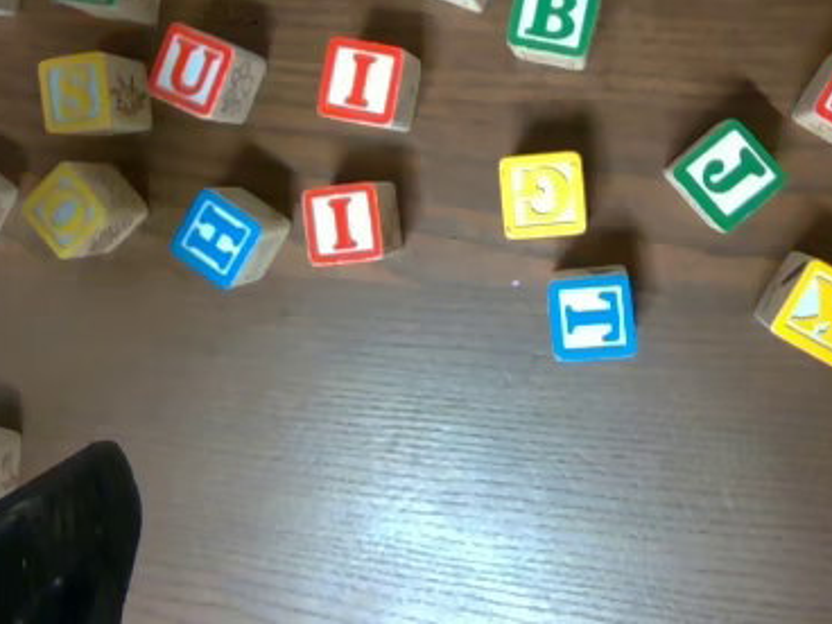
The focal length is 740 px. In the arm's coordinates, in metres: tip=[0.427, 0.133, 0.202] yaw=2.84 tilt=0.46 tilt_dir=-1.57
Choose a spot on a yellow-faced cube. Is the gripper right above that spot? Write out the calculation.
Yellow-faced cube: at (541, 179)
Where the gripper would land: (558, 312)
Offset right in the image ≈ -0.006 m
Offset up in the image ≈ 0.049 m
Image right, in the arm's axes = (cos(yaw), sin(yaw)) = (cos(2.84), sin(2.84)) = (-0.955, 0.297)
Image up, in the arm's axes = (-sin(yaw), cos(yaw)) = (-0.297, -0.955)
Move = offset right · image right + offset up · image up = -0.006 · (-0.955, 0.297) + 0.049 · (-0.297, -0.955) = (-0.009, -0.049) m
New position = tip + move = (0.427, 0.133) + (-0.009, -0.049) = (0.418, 0.084) m
Length of the move = √((-0.009)² + (-0.049)²) = 0.050 m
Lined up (within 0.02 m)? 0.050 ≥ 0.02, so no
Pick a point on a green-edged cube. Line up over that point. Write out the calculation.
Green-edged cube: at (726, 175)
Where the gripper would land: (558, 312)
Offset right in the image ≈ 0.060 m
Offset up in the image ≈ 0.050 m
Image right, in the arm's axes = (cos(yaw), sin(yaw)) = (cos(2.84), sin(2.84)) = (-0.955, 0.297)
Image up, in the arm's axes = (-sin(yaw), cos(yaw)) = (-0.297, -0.955)
Move = offset right · image right + offset up · image up = 0.060 · (-0.955, 0.297) + 0.050 · (-0.297, -0.955) = (-0.072, -0.030) m
New position = tip + move = (0.427, 0.133) + (-0.072, -0.030) = (0.355, 0.103) m
Length of the move = √((-0.072)² + (-0.030)²) = 0.078 m
Lined up before moving (within 0.02 m)? 0.078 ≥ 0.02, so no
